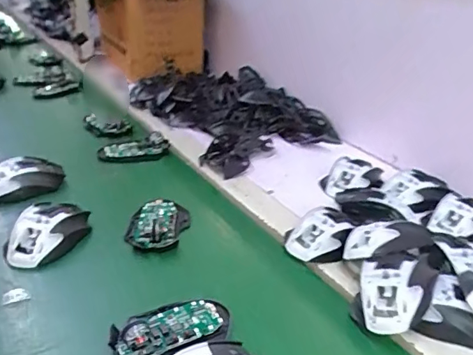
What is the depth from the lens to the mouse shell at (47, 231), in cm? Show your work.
Opposite edges: (8, 265), (89, 211)
Real span parallel to the image plane ≈ 11.4 cm
Span in pixels = √((89 − 8)² + (265 − 211)²) = 97 px
Focal length ≈ 480 px
Distance from the camera = focal length × real span ÷ span in pixels = 480 × 11.4 ÷ 97 = 56.4 cm
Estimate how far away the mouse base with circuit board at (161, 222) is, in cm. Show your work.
Opposite edges: (128, 225), (190, 224)
Real span parallel to the image plane ≈ 7.9 cm
Span in pixels = √((190 − 128)² + (225 − 224)²) = 62 px
Distance from the camera = focal length × real span ÷ span in pixels = 480 × 7.9 ÷ 62 = 61.2 cm
